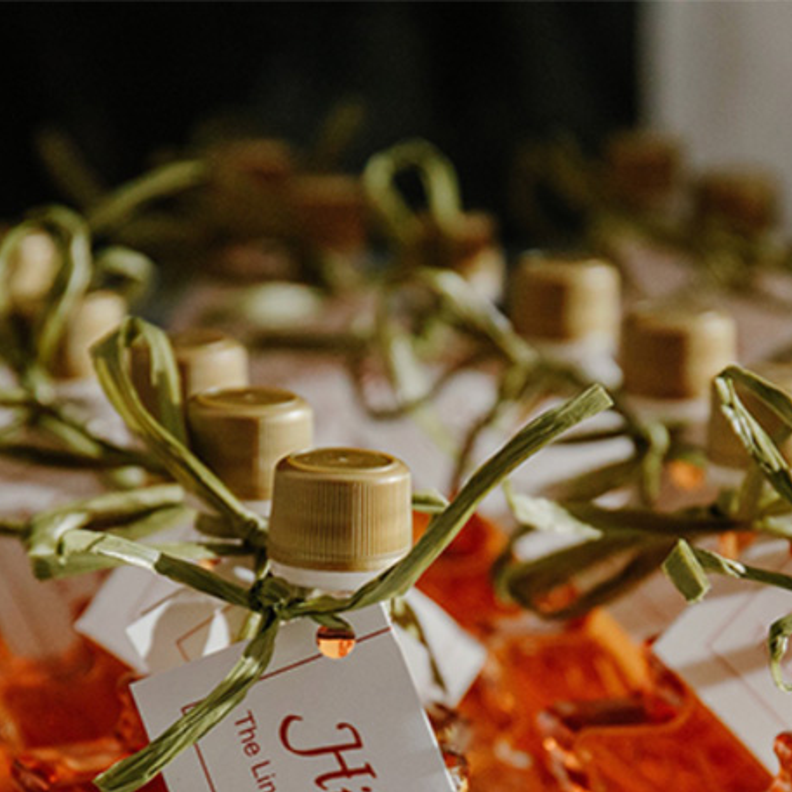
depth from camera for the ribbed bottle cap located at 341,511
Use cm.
About 39.5 centimeters from the camera.
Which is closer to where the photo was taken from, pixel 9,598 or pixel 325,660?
Pixel 325,660, it seems.
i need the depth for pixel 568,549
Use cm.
Looks like 47.3 centimeters.
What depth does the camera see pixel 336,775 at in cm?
Roughly 40.2 centimeters.
